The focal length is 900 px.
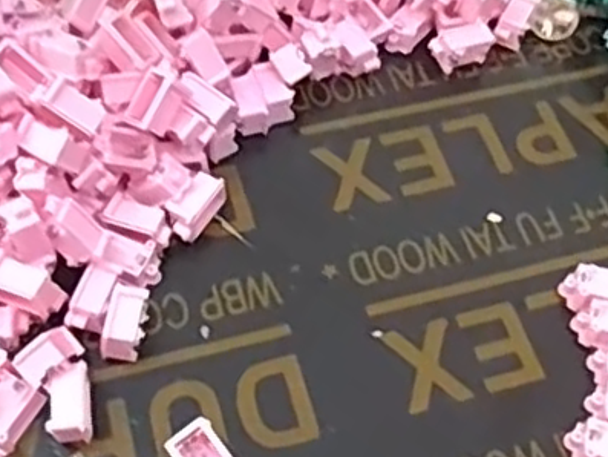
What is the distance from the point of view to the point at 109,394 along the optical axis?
13.87 inches

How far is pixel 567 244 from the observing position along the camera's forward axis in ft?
1.317

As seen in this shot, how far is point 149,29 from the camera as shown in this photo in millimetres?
400

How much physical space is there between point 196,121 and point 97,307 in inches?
3.52

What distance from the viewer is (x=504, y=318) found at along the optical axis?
381 millimetres

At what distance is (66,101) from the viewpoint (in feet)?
1.179

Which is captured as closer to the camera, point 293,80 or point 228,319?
point 228,319

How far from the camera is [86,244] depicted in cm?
35.7

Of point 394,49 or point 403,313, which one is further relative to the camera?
point 394,49

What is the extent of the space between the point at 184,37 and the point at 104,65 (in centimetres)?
4.1

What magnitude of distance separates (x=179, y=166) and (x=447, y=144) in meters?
0.129

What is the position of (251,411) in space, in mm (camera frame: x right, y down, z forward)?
(-20, 71, 351)

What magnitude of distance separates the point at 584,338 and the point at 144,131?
7.94 inches

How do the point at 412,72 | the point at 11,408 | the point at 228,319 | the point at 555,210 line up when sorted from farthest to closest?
the point at 412,72
the point at 555,210
the point at 228,319
the point at 11,408

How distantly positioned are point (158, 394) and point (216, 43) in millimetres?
164

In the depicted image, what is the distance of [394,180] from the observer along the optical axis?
1.367ft

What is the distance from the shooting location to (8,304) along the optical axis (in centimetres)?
35.2

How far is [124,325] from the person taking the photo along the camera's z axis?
352 millimetres

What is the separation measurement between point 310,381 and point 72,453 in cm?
9.6

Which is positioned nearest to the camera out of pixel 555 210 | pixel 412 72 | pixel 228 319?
pixel 228 319

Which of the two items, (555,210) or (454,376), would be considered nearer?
(454,376)

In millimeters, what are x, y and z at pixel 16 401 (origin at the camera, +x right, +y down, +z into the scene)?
(-108, 65, 336)

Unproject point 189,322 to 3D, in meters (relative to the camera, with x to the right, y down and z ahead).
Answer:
(-0.047, 0.039, 0.371)
